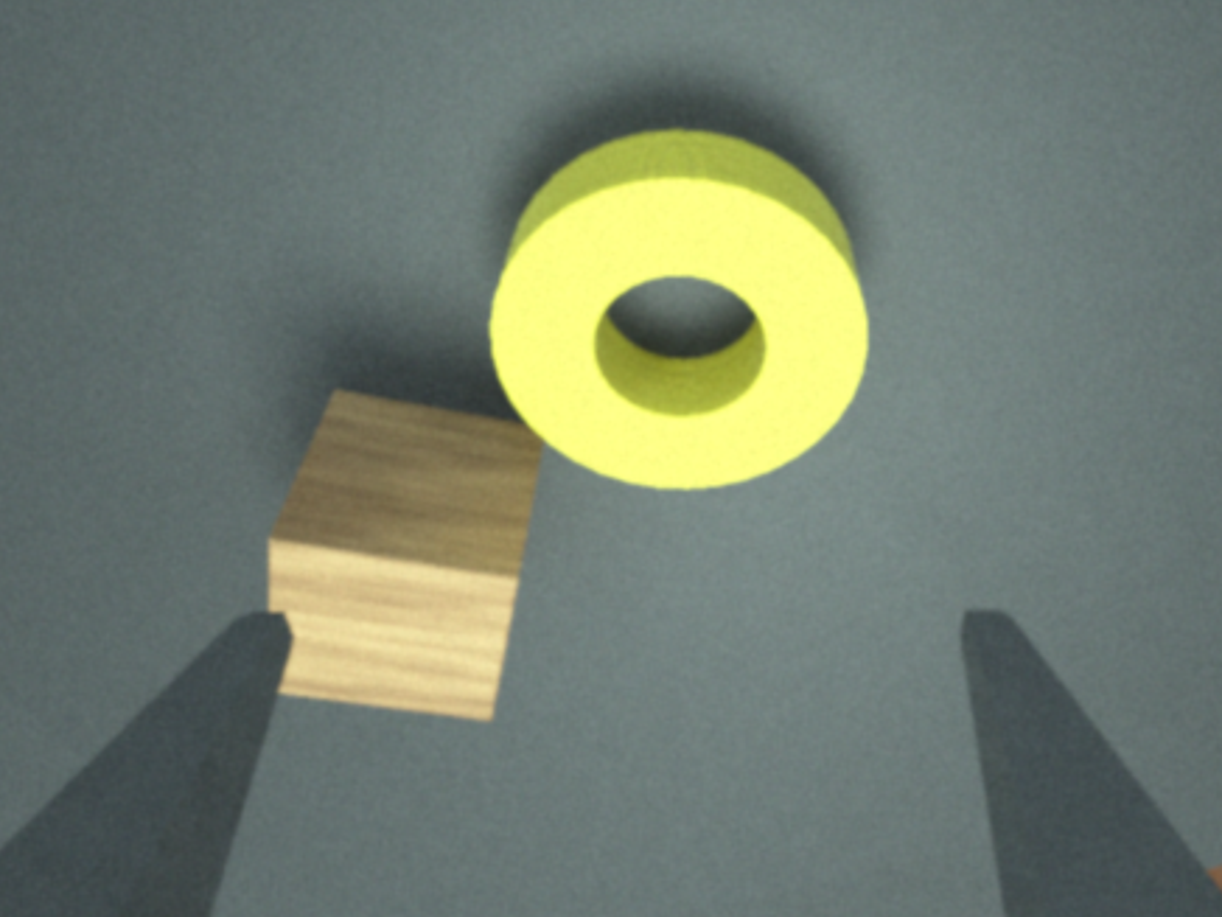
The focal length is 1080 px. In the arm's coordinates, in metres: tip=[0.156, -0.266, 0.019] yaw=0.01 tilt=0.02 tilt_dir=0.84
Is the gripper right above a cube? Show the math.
Cube: at (404, 553)
Spot straight below the gripper: (666, 112)
Error right in the picture ~ -0.049 m
Error up in the picture ~ -0.066 m
Picture right, in the arm's axes = (cos(yaw), sin(yaw)) = (cos(0.01), sin(0.01)) = (1.000, 0.010)
Picture up, in the arm's axes = (-sin(yaw), cos(yaw)) = (-0.010, 1.000)
Move = error right * picture right + error up * picture up = -0.049 * (1.000, 0.010) + (-0.066) * (-0.010, 1.000) = (-0.048, -0.066) m
New position = tip + move = (0.156, -0.266) + (-0.048, -0.066) = (0.108, -0.332) m
Length of the move = sqrt((-0.048)**2 + (-0.066)**2) = 0.082 m
Lined up (within 0.02 m)? 0.082 >= 0.02, so no
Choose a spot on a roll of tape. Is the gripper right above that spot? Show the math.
Roll of tape: at (679, 228)
Spot straight below the gripper: (666, 112)
Error right in the picture ~ 0.003 m
Error up in the picture ~ -0.013 m
Picture right, in the arm's axes = (cos(yaw), sin(yaw)) = (cos(0.01), sin(0.01)) = (1.000, 0.010)
Picture up, in the arm's axes = (-sin(yaw), cos(yaw)) = (-0.010, 1.000)
Move = error right * picture right + error up * picture up = 0.003 * (1.000, 0.010) + (-0.013) * (-0.010, 1.000) = (0.003, -0.013) m
New position = tip + move = (0.156, -0.266) + (0.003, -0.013) = (0.159, -0.279) m
Length of the move = sqrt(0.003**2 + (-0.013)**2) = 0.013 m
Lined up (within 0.02 m)? 0.013 < 0.02, so yes
